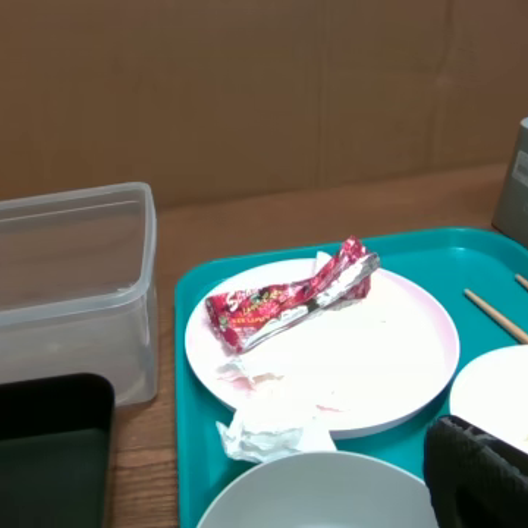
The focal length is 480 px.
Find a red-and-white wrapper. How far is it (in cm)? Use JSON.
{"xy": [251, 314], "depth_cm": 35.0}
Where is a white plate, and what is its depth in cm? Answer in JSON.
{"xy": [392, 332], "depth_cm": 34.7}
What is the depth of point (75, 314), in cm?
27.0
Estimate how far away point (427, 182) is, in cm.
59.4
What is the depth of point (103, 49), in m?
0.526
